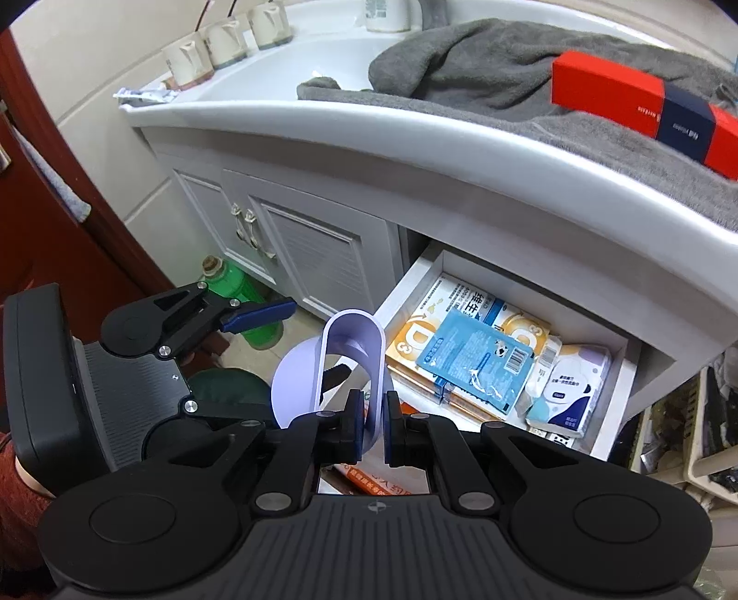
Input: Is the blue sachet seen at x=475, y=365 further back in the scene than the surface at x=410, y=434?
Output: yep
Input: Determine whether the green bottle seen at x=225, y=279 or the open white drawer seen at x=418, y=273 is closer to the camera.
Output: Looks like the open white drawer.
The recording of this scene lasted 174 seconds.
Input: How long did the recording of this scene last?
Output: The recording lasted 174 seconds.
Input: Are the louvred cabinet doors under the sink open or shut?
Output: The cabinet doors are shut.
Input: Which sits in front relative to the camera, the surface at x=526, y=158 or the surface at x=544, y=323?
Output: The surface at x=526, y=158 is closer to the camera.
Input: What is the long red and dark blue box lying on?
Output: A grey towel
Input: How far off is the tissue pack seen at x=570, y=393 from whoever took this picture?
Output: Maybe 0.264 m.
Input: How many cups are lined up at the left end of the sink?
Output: Three cups
